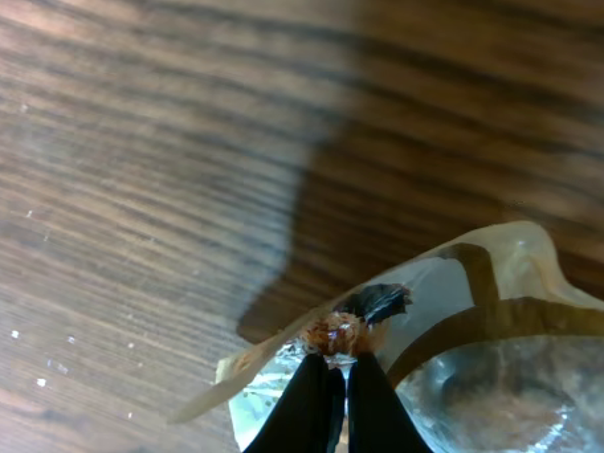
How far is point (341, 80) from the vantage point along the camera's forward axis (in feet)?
0.215

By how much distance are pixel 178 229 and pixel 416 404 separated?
2.48 inches

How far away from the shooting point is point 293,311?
0.316 ft

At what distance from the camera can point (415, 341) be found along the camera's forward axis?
0.278ft

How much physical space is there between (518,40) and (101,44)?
6.7 cm

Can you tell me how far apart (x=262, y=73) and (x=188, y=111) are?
0.017 meters

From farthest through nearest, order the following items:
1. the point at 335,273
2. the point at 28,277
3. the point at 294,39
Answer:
the point at 28,277, the point at 335,273, the point at 294,39

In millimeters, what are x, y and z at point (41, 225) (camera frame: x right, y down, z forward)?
(-64, 0, 109)

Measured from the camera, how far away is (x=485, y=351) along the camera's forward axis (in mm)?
79

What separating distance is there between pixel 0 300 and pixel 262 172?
106 millimetres

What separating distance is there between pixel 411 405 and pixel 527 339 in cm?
2.9

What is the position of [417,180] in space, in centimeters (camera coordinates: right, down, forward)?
(1.9, -0.8, 7.0)

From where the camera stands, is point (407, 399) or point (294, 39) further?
point (407, 399)

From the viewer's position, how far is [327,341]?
3.41 inches

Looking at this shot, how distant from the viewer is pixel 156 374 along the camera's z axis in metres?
0.130

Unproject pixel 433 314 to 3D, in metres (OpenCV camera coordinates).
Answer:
(0.025, 0.017, 0.081)

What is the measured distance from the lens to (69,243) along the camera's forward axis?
110mm

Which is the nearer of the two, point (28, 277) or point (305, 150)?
point (305, 150)

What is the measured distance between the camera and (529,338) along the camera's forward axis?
0.074 metres

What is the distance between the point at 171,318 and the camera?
0.369 ft

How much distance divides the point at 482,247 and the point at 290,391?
0.042 m

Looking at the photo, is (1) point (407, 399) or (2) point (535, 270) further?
(1) point (407, 399)

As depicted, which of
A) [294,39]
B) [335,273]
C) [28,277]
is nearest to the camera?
[294,39]
